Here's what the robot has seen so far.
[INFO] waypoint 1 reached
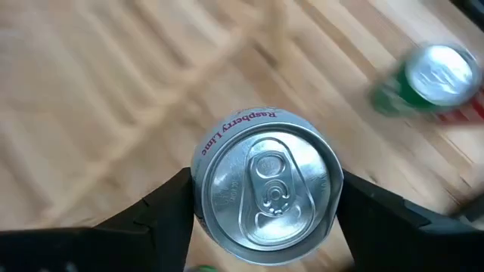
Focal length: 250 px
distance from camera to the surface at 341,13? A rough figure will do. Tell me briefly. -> 14 inches from the camera.
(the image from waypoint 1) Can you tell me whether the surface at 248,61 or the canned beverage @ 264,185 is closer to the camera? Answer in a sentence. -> The closer one is the canned beverage @ 264,185.
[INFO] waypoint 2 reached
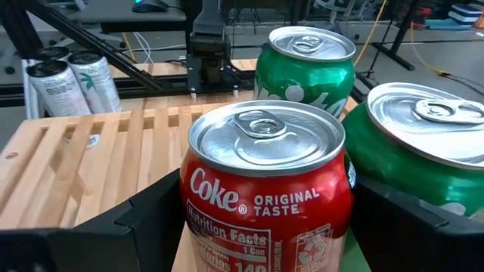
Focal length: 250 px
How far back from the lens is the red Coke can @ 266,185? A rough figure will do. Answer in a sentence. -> It's 3 inches away.
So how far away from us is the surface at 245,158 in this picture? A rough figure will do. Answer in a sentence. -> I'd say 3 inches.
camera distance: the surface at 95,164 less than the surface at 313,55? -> No
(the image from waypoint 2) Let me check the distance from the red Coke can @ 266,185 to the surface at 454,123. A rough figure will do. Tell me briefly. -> Approximately 3 inches.
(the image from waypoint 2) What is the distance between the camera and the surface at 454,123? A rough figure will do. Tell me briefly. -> 4 inches, roughly.
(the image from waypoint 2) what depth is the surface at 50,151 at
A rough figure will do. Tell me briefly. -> 9 inches.
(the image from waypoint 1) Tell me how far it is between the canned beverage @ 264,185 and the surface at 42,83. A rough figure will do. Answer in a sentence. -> They're about 23 inches apart.
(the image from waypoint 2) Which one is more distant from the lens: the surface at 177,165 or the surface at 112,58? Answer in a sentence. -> The surface at 112,58 is the more distant one.
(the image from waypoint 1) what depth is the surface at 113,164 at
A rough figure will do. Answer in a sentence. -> It's about 18 inches away.
